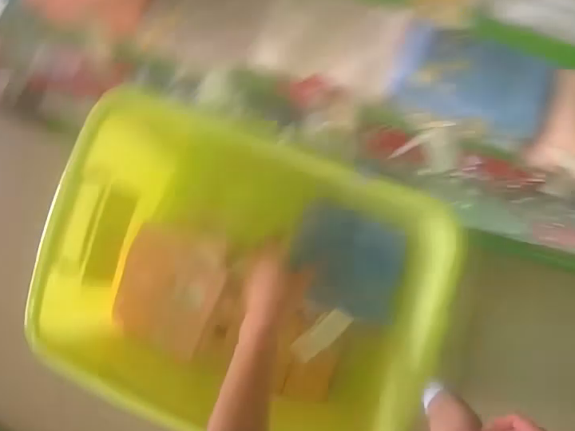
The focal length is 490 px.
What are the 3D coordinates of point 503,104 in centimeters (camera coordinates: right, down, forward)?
(25.0, -13.4, 52.6)

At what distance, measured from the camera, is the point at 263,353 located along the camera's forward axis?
1.681ft

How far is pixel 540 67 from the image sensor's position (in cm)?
50.1

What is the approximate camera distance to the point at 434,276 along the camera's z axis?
0.608 m

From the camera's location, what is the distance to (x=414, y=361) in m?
0.582

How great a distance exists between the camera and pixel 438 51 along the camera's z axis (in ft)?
1.717

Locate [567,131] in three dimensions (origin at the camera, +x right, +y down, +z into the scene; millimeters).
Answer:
(336, -106, 517)

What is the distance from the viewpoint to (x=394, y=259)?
0.747 metres

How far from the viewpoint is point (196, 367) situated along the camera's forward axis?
81.5 cm

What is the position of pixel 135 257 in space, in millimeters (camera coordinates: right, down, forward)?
(-285, 75, 865)

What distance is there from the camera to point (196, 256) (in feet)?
2.838

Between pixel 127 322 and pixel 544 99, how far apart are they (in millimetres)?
744

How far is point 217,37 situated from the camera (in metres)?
0.665
